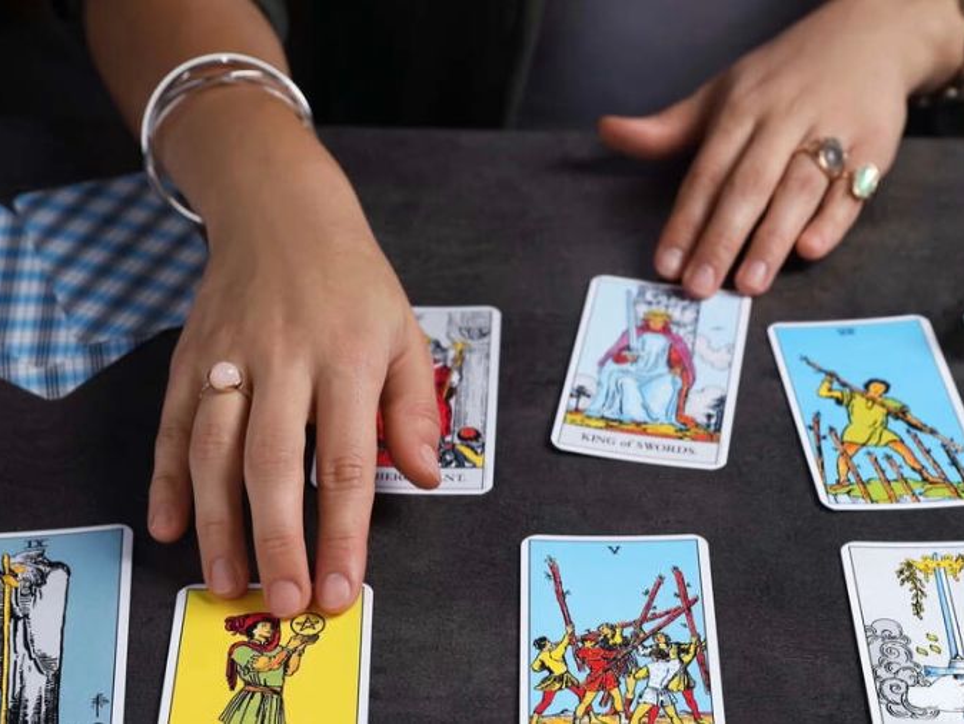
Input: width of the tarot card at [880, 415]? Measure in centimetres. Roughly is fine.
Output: 7 centimetres.
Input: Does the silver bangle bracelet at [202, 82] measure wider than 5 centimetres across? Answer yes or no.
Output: Yes.
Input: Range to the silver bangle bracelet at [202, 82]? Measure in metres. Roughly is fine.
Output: 0.79 metres.
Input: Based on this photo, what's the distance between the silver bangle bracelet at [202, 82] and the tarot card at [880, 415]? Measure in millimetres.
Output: 309 millimetres.
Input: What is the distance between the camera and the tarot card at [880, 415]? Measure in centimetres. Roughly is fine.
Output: 72 centimetres.
